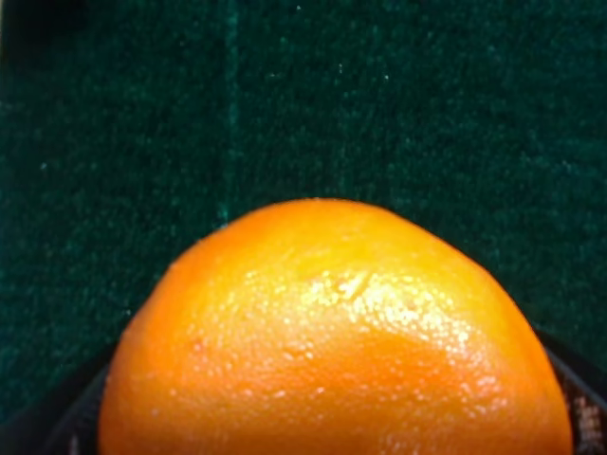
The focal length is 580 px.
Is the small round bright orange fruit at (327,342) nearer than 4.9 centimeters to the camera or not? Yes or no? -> no
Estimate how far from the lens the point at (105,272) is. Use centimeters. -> Its depth is about 14.9 centimeters.
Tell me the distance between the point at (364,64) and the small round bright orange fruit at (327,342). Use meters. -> About 0.102 meters apart.
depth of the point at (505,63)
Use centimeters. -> Somewhere near 16.0 centimeters.
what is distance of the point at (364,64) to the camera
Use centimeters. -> Its depth is about 15.6 centimeters.
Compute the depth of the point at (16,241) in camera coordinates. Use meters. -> I'd say 0.147 meters.
